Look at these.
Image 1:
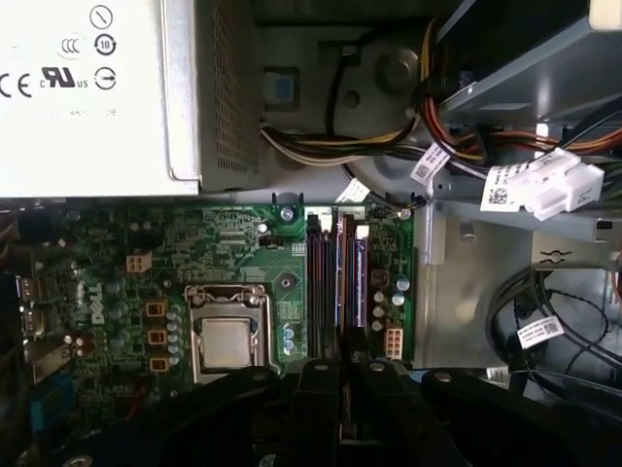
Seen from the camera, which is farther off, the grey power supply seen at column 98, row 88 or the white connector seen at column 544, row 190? white connector
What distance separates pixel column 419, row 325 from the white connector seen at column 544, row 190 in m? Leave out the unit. 0.160
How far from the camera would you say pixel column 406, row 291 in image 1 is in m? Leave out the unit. 0.246
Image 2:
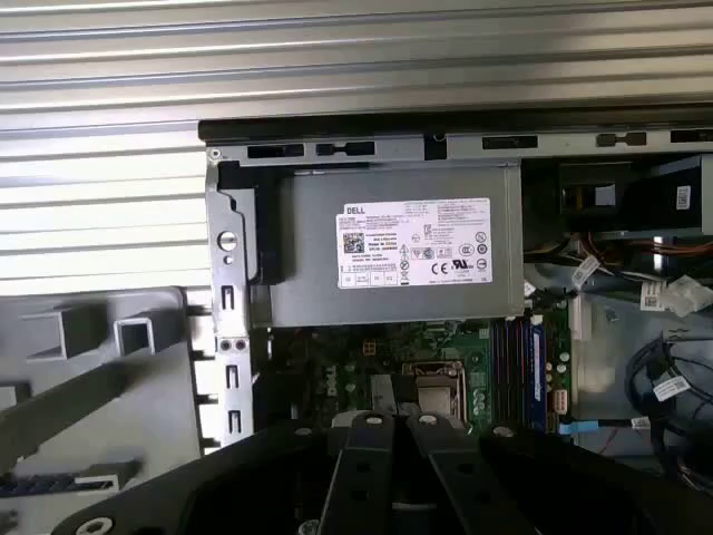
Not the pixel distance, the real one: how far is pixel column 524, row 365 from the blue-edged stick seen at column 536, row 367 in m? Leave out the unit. 0.010
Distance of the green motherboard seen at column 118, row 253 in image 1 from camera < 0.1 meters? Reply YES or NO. NO
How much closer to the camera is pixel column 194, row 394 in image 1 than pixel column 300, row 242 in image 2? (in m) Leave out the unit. 0.122
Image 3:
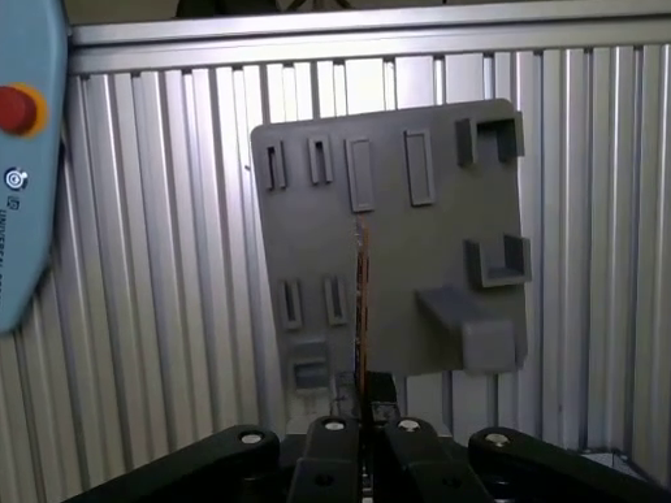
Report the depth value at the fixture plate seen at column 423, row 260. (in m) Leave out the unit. 0.416
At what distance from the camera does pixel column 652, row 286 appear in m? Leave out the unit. 0.436
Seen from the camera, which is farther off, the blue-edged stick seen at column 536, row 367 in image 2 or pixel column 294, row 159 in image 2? blue-edged stick seen at column 536, row 367 in image 2
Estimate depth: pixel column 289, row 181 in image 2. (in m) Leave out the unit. 0.220
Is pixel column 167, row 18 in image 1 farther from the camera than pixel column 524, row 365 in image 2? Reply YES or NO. NO
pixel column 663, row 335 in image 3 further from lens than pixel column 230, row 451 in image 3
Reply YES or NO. YES
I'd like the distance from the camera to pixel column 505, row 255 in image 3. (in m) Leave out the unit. 0.417
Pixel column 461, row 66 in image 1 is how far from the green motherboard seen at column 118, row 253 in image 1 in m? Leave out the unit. 0.218
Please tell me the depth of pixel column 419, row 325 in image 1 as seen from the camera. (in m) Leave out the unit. 0.261
